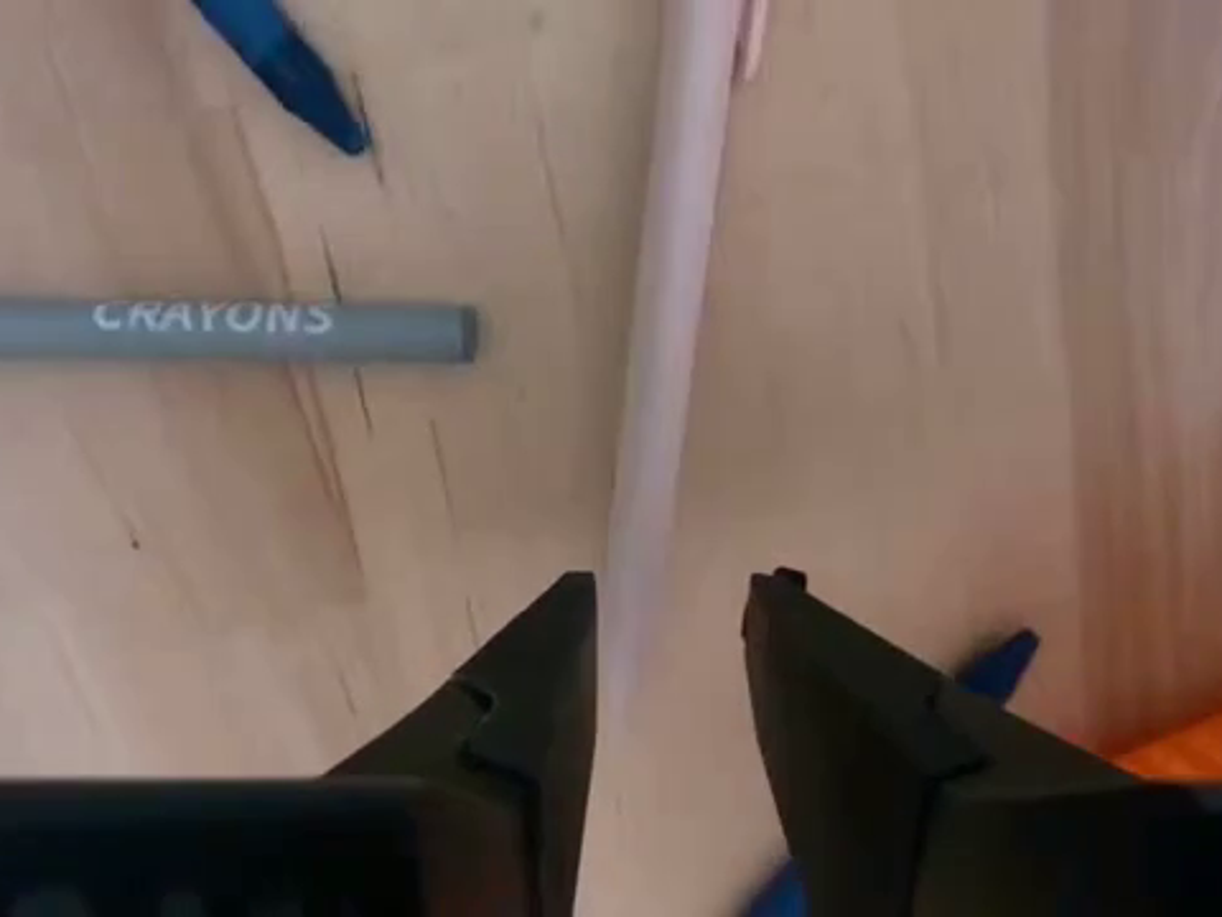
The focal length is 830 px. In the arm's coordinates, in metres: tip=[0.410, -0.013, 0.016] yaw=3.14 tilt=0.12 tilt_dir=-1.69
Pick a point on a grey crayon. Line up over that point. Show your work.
Grey crayon: pixel (176, 324)
Where the gripper would land: (668, 552)
Offset right in the image ≈ -0.069 m
Offset up in the image ≈ 0.036 m
Image right, in the arm's axes = (cos(yaw), sin(yaw)) = (cos(3.14), sin(3.14)) = (-1.000, 0.002)
Image up, in the arm's axes = (-sin(yaw), cos(yaw)) = (-0.002, -1.000)
Move = offset right × image right + offset up × image up = -0.069 × (-1.000, 0.002) + 0.036 × (-0.002, -1.000) = (0.069, -0.036) m
Target = tip + move = (0.410, -0.013) + (0.069, -0.036) = (0.479, -0.049) m
Distance to move = √(0.069² + (-0.036)²) = 0.078 m
Lined up before the move (within 0.02 m)? 0.078 ≥ 0.02, so no
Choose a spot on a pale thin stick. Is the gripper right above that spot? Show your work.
Pale thin stick: pixel (660, 383)
Where the gripper would land: (668, 552)
Offset right in the image ≈ -0.002 m
Offset up in the image ≈ 0.027 m
Image right, in the arm's axes = (cos(yaw), sin(yaw)) = (cos(3.14), sin(3.14)) = (-1.000, 0.002)
Image up, in the arm's axes = (-sin(yaw), cos(yaw)) = (-0.002, -1.000)
Move = offset right × image right + offset up × image up = -0.002 × (-1.000, 0.002) + 0.027 × (-0.002, -1.000) = (0.002, -0.027) m
Target = tip + move = (0.410, -0.013) + (0.002, -0.027) = (0.412, -0.040) m
Distance to move = √(0.002² + (-0.027)²) = 0.027 m
Lined up (within 0.02 m)? 0.027 ≥ 0.02, so no
